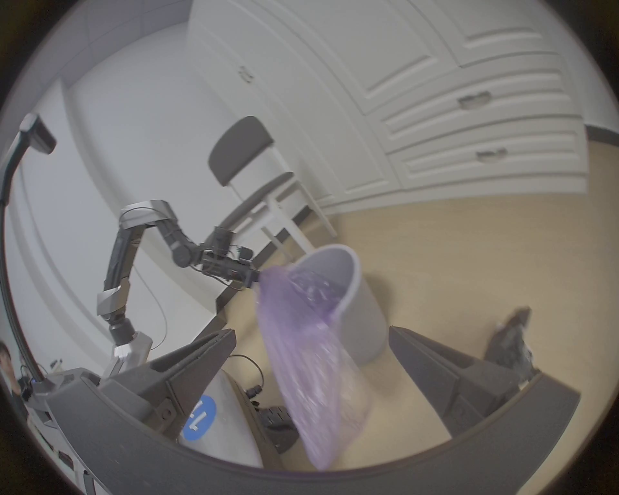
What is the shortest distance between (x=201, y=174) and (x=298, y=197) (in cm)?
84.1

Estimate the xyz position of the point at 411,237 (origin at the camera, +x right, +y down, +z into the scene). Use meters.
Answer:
(0.381, -0.037, 0.568)

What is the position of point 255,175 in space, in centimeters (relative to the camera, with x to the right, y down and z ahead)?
(-45.1, -59.5, 128.0)

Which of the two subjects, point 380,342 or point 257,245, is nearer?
point 380,342

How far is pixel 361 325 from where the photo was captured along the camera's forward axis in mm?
288

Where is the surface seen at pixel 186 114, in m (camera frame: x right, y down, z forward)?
(-1.009, -1.090, 0.929)

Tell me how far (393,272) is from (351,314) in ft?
1.072

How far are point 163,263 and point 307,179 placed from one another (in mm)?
1124

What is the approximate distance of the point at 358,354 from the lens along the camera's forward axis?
1.047 feet

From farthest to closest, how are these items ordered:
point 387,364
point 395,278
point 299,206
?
1. point 299,206
2. point 395,278
3. point 387,364

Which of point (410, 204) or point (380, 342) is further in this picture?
point (410, 204)

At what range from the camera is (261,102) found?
0.764 metres

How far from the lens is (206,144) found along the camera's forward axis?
1055 mm

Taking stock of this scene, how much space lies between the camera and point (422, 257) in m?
0.475

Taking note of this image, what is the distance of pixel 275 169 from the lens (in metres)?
1.263

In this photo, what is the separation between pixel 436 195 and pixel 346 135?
0.480 metres

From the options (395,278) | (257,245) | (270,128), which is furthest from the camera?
(257,245)

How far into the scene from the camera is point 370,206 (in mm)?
923

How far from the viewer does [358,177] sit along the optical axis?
2.667ft

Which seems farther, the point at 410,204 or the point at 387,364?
the point at 410,204

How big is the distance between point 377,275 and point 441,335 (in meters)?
0.293

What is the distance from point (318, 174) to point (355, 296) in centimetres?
90.5

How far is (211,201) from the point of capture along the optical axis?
112.9 cm
